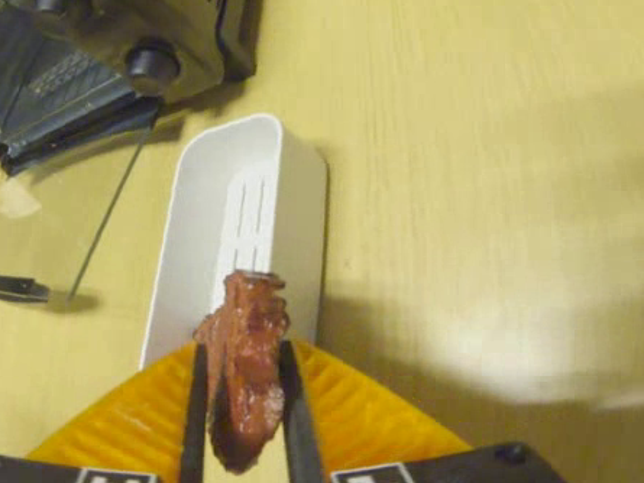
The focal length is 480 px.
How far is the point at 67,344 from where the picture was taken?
0.306 metres

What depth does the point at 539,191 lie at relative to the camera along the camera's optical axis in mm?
176

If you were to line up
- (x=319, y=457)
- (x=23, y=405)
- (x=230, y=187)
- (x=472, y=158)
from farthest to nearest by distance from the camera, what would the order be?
1. (x=23, y=405)
2. (x=230, y=187)
3. (x=472, y=158)
4. (x=319, y=457)

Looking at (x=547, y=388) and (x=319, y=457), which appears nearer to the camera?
(x=319, y=457)

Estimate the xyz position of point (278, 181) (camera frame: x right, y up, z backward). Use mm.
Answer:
(-17, 27, -182)

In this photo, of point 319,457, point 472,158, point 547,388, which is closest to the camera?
point 319,457

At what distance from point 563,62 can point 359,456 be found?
0.645 feet

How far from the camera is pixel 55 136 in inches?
14.22

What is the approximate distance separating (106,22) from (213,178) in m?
0.116

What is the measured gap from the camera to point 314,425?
101 mm

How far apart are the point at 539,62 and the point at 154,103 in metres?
0.239

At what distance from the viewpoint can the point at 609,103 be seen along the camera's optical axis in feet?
0.538

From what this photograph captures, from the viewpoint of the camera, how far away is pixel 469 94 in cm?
20.6

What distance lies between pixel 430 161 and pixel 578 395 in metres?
0.133

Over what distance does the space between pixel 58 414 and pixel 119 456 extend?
0.270m

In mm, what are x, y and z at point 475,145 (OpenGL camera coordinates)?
(71, 46, -198)

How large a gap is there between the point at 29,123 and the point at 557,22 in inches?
18.10

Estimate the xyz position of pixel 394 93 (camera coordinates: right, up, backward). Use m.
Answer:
(0.041, 0.087, -0.231)

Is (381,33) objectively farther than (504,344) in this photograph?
Yes

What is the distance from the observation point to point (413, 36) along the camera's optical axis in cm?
23.4

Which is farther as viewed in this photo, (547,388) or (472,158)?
(472,158)

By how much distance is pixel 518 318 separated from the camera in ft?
0.541

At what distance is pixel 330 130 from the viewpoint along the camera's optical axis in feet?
0.797
